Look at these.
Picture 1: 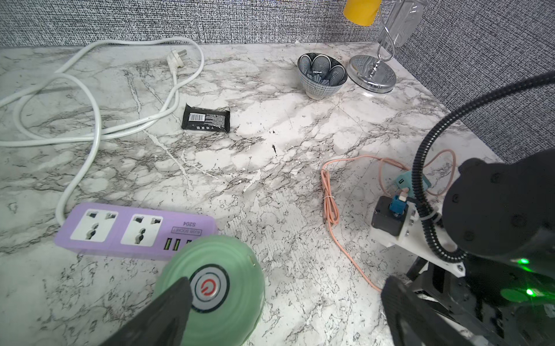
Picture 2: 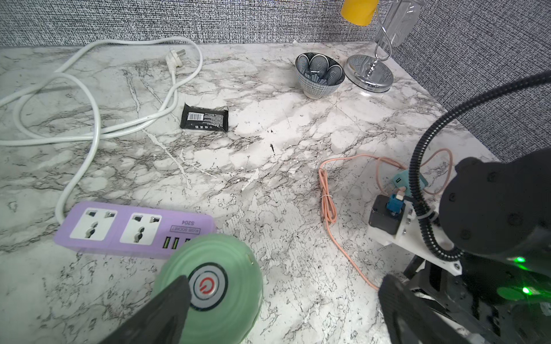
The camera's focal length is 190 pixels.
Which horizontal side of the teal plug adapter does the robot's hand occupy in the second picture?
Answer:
left
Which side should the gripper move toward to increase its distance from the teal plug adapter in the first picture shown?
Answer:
left
